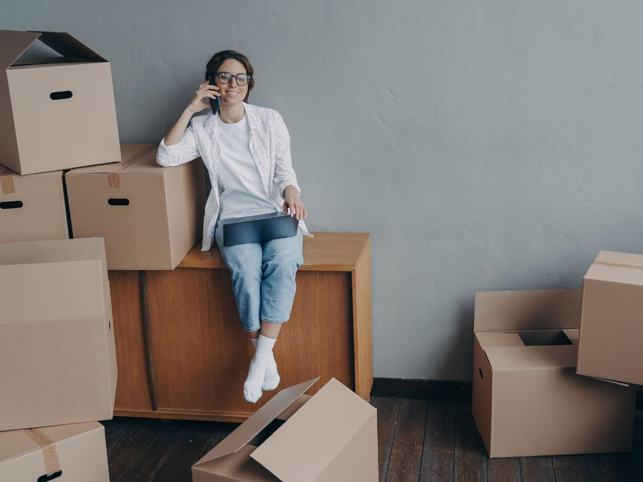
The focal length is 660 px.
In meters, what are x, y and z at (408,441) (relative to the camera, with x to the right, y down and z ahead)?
(0.29, 0.67, 2.18)

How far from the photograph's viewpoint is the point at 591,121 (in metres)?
2.08

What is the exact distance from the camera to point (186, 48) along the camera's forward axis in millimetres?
2270

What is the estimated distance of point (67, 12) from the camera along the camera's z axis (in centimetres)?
232

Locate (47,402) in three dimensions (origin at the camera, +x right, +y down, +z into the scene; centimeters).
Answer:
(-72, 43, 177)

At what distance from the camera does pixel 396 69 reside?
2.15 metres

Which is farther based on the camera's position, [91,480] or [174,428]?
[174,428]

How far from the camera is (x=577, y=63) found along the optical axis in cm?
204

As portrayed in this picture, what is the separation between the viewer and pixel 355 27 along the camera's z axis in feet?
7.04

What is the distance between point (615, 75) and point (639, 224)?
50 cm

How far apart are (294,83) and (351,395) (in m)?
1.07

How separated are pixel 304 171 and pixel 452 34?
0.67 metres

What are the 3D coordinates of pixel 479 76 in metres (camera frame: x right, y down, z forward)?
(0.51, -0.53, 2.11)

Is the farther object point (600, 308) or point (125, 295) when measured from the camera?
point (125, 295)

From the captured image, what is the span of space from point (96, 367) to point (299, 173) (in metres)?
0.94

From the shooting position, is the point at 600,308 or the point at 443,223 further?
the point at 443,223

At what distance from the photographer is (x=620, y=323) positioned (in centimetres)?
181

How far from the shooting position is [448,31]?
6.87 feet

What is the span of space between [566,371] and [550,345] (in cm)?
20

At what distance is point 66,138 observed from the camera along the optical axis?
2.03 metres

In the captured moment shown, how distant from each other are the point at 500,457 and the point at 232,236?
1.09 metres
